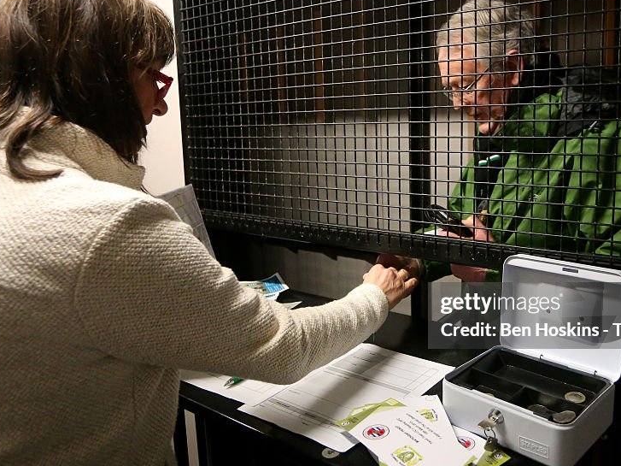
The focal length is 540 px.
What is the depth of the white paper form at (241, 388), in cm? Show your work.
Opposite edges: (181, 375), (280, 391)
Actual span: about 21.2 cm
Apparent span = sqrt((280 - 181)^2 + (391 - 375)^2) = 100 px
Depth = focal length * actual span / apparent span = 540 * 21.2 / 100 = 114.5 cm
